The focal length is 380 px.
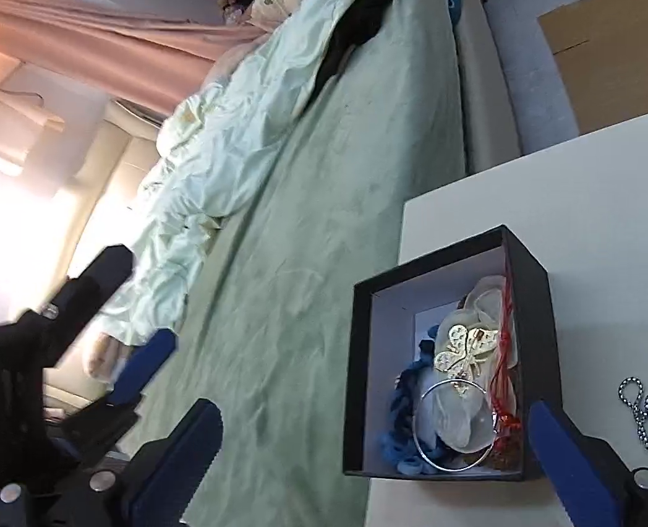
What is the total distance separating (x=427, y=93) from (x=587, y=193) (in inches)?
12.68

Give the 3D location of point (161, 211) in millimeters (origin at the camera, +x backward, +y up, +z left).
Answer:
(-954, 145, 441)

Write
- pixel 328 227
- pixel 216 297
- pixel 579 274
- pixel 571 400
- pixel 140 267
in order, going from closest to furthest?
pixel 571 400
pixel 579 274
pixel 328 227
pixel 216 297
pixel 140 267

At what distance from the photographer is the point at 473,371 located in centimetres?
18.6

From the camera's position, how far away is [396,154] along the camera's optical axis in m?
0.398

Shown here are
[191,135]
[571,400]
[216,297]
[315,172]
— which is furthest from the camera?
[191,135]

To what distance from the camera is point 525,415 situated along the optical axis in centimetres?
12.6

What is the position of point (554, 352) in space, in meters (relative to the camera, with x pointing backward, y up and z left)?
(-0.168, -0.045, -0.120)

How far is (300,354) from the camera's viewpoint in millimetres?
375

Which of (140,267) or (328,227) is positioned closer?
(328,227)

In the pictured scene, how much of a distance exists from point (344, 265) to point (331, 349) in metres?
0.085

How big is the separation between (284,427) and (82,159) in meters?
2.367

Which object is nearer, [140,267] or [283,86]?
[283,86]

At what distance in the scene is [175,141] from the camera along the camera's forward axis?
1.434 meters

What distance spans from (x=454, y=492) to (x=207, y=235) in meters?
0.766

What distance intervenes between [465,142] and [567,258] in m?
0.409

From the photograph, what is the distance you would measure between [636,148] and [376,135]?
12.32 inches

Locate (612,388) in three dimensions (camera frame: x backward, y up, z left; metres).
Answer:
(-0.141, -0.060, -0.142)

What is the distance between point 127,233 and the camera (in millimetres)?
1276

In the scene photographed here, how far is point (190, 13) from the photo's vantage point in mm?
1756

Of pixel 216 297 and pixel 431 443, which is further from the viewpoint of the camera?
pixel 216 297

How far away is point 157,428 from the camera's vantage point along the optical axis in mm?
715

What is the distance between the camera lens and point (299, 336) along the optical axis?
0.388 meters
